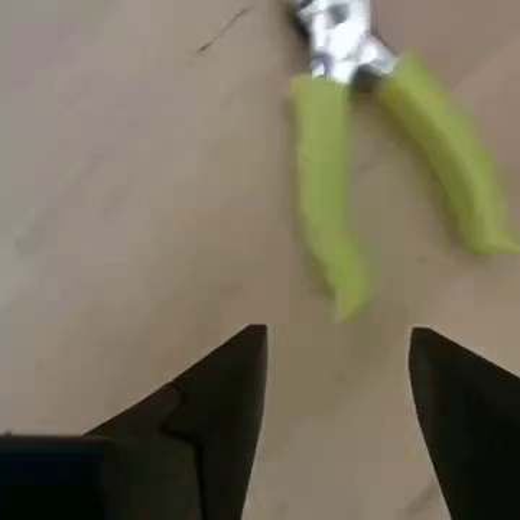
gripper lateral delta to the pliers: 8 mm right.
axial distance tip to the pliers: 67 mm.
